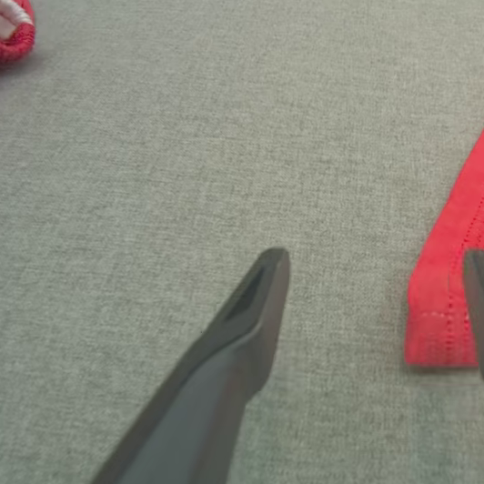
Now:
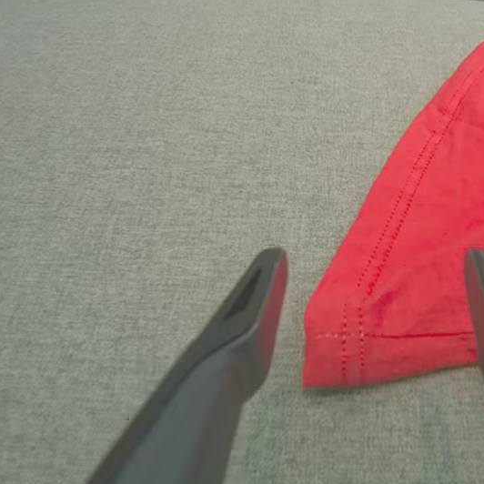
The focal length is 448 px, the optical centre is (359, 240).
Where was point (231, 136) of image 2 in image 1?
[315, 111]
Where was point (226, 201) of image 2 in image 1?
[314, 176]
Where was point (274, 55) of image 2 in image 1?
[352, 33]
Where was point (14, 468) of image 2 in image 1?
[116, 424]
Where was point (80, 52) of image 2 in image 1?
[160, 20]
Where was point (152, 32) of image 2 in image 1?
[229, 5]
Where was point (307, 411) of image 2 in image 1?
[404, 389]
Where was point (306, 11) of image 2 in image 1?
out of view
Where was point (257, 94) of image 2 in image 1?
[338, 71]
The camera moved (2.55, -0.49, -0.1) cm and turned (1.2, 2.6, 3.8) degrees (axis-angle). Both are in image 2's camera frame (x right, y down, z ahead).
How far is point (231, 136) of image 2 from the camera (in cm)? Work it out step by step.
Match in image 1: (315, 111)
Lens distortion: small
Corrected for the turn = (315, 111) rotated by (-1.2, -2.6, -3.8) degrees = (287, 124)
Disparity in x = 287 - 231 = 56 px
Pixels from centre = 287 - 359 = -72 px
Depth = (focal length × move right - pixels from centre × move ahead) / disparity = (448 × 2.55 - (-72) × (-0.1)) / 56 = (1142.4 - 7.2) / 56 = 1135.2 / 56 = 20.3 cm
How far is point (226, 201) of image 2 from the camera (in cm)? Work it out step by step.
Match in image 1: (314, 176)
Lens distortion: small
Corrected for the turn = (314, 176) rotated by (-1.2, -2.6, -3.8) degrees = (290, 189)
Disparity in x = 290 - 226 = 64 px
Pixels from centre = 290 - 359 = -69 px
Depth = (focal length × move right - pixels from centre × move ahead) / disparity = (448 × 2.55 - (-69) × (-0.1)) / 64 = (1142.4 - 6.9) / 64 = 1135.5 / 64 = 17.7 cm
